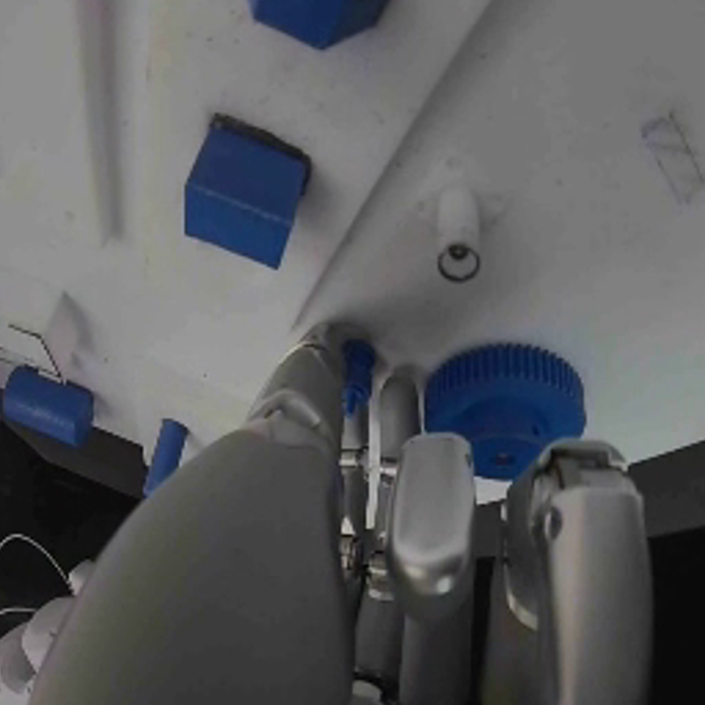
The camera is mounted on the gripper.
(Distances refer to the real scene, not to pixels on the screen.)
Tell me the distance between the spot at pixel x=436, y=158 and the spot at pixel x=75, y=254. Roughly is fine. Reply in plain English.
The segment joining the spot at pixel x=436, y=158 and the spot at pixel x=75, y=254 has a length of 118 mm.

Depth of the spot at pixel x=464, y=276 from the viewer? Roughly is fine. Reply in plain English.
Along the camera's viewing axis, the spot at pixel x=464, y=276 is 79 mm out.

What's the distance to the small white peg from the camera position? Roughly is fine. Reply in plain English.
The depth of the small white peg is 78 mm.

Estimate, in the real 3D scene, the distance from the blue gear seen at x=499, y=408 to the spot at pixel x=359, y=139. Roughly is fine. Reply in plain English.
The blue gear seen at x=499, y=408 and the spot at pixel x=359, y=139 sit about 74 mm from each other.

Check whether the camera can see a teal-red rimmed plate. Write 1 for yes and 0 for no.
0

